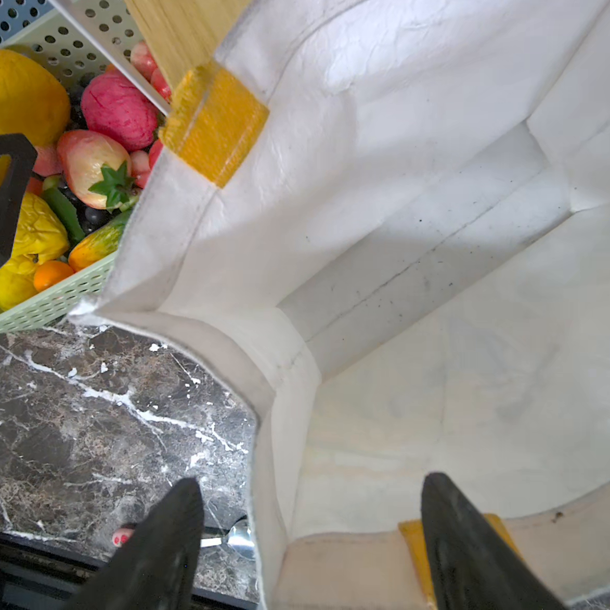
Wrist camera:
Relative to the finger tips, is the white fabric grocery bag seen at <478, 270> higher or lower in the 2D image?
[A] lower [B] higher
B
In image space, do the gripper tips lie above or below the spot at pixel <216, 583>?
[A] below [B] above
B
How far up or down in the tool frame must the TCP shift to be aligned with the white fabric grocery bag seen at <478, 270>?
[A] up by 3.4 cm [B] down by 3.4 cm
B
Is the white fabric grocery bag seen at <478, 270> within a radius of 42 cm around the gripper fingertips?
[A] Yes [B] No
A
